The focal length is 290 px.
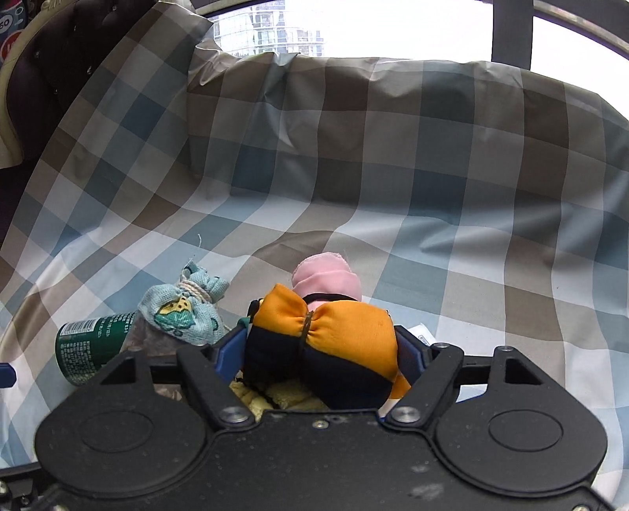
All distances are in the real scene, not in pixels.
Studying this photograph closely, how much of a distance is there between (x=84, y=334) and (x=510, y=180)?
0.442m

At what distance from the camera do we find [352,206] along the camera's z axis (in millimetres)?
368

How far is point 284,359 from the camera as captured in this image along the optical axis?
0.123 meters

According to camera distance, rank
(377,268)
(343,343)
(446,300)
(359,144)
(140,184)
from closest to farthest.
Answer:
(343,343) → (446,300) → (377,268) → (359,144) → (140,184)

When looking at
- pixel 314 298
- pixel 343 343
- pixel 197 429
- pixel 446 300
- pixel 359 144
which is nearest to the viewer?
pixel 197 429

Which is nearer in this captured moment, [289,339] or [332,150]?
[289,339]

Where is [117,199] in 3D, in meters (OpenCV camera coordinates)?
(-0.343, -0.098, 0.399)

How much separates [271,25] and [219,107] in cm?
32.6

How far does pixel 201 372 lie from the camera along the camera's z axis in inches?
2.94

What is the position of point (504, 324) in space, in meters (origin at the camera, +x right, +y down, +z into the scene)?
(0.165, 0.060, 0.225)

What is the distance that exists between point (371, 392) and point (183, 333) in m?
0.093

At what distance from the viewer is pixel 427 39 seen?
1.391 ft

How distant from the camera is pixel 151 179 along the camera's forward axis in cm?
41.6

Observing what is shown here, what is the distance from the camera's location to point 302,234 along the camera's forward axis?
33.3cm

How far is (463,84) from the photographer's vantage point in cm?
27.0

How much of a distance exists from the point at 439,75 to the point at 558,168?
0.181 m

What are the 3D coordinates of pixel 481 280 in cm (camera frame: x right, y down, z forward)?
(16.2, 2.3, 26.9)

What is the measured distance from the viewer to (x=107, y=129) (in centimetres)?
35.8

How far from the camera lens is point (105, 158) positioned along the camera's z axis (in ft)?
1.230

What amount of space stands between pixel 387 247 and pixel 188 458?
0.940 ft

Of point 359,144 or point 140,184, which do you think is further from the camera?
point 140,184

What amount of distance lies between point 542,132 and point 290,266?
0.333 m

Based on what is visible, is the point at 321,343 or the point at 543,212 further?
the point at 543,212
